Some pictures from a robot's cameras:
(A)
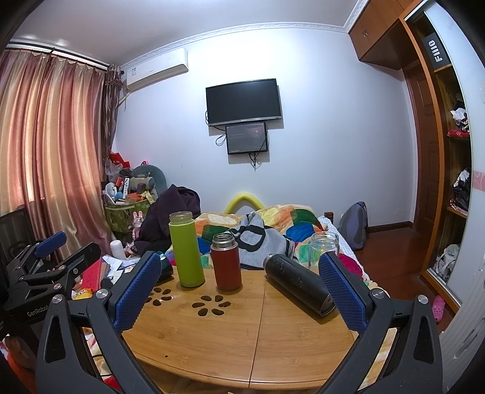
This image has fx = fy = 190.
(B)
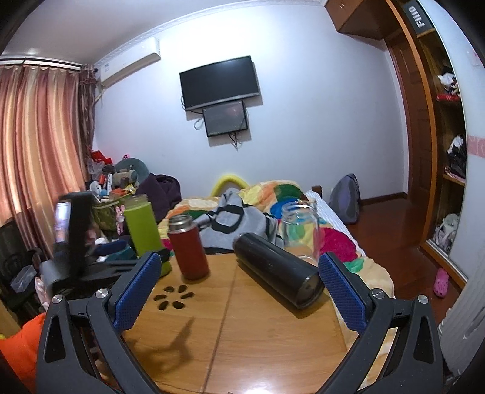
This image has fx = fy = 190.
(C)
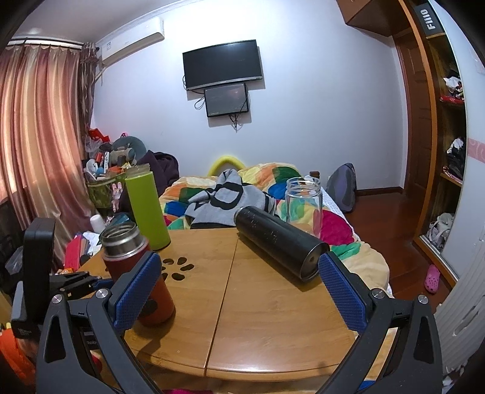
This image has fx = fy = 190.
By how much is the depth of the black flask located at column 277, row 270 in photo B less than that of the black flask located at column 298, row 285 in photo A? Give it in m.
0.06 m.

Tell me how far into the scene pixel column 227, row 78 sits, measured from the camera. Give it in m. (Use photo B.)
~1.52 m.

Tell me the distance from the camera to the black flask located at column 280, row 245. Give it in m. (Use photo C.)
~0.26 m.

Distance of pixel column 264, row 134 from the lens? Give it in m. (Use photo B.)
~1.72 m.

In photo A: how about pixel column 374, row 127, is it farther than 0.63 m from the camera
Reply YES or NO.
YES.

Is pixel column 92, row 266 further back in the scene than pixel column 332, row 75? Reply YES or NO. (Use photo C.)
NO.

